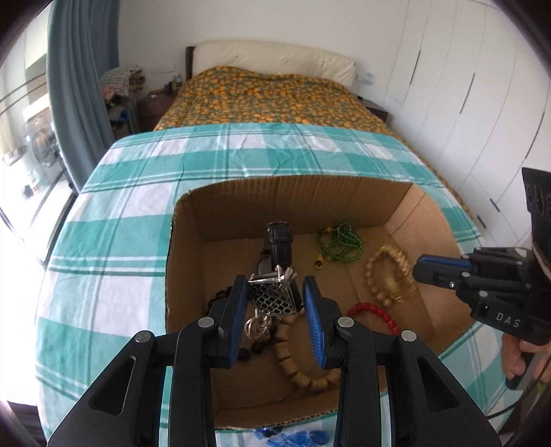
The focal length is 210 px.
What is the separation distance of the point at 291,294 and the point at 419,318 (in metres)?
0.214

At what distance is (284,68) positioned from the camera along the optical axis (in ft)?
5.368

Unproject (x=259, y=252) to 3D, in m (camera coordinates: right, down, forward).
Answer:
(-0.016, 0.029, 0.252)

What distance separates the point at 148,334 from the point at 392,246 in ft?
1.021

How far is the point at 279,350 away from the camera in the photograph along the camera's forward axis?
171mm

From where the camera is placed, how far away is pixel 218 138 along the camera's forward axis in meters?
0.442

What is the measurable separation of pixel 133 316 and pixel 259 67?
7.005 ft

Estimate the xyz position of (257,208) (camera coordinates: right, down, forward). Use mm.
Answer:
(-17, -20, 224)

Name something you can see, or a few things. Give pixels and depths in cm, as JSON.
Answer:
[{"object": "pendant", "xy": [273, 299], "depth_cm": 12.3}, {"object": "box", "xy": [427, 220], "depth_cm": 22.9}]

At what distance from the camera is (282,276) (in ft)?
0.403

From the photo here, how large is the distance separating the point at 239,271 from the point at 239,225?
0.170ft

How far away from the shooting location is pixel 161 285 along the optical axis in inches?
8.45

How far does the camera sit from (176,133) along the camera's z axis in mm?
452

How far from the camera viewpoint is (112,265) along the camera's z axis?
0.708ft

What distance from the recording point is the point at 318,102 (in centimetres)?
160.4

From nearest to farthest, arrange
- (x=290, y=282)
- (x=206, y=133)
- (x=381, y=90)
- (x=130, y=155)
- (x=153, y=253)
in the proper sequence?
1. (x=290, y=282)
2. (x=153, y=253)
3. (x=130, y=155)
4. (x=206, y=133)
5. (x=381, y=90)

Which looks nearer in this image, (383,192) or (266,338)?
(266,338)

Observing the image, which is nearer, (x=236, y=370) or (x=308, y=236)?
(x=236, y=370)
